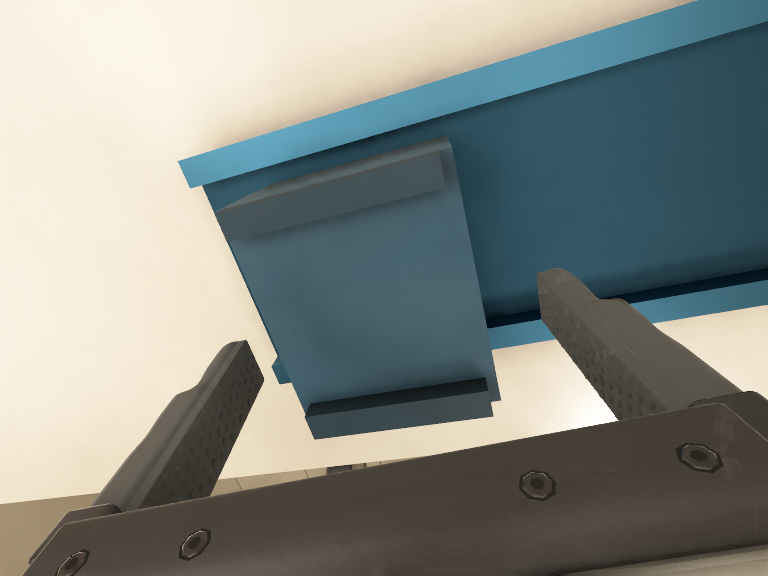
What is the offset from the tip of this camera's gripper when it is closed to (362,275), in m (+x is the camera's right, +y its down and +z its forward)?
(-0.012, -0.021, 0.020)

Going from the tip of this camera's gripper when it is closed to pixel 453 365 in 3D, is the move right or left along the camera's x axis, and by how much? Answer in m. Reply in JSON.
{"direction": "right", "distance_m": 0.030}

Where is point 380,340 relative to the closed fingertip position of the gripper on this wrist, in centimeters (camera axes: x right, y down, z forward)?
(-0.5, 0.9, 3.3)

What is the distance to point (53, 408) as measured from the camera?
0.351 m

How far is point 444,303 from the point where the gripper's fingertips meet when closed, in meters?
0.033

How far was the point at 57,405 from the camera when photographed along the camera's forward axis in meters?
0.349

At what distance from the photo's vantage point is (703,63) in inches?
7.05

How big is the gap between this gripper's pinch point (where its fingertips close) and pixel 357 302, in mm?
31

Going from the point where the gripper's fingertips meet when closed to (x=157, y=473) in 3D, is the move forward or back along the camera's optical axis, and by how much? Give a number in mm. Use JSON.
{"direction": "back", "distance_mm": 56}

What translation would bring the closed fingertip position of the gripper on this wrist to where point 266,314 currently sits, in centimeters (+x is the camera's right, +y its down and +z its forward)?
(-5.8, -0.3, 3.3)

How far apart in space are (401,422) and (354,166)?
123 mm

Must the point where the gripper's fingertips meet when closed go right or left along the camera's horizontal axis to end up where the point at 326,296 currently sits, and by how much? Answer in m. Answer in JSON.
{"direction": "left", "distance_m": 0.029}

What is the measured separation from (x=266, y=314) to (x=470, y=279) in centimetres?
9.5

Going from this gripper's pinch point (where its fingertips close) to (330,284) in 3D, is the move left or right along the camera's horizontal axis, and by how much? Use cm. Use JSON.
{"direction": "left", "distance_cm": 2.7}

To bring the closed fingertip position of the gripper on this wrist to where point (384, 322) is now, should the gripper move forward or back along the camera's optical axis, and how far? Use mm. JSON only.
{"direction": "forward", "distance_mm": 28}

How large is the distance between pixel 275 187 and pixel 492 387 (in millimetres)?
143

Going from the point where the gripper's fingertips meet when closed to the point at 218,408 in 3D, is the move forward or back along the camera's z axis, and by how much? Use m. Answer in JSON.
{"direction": "back", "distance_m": 0.028}

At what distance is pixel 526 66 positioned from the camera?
0.177 m

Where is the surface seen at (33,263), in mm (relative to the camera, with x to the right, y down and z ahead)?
(-256, -18, 289)

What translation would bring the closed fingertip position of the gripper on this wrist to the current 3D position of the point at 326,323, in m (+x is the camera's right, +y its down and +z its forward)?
(-0.030, 0.001, 0.032)
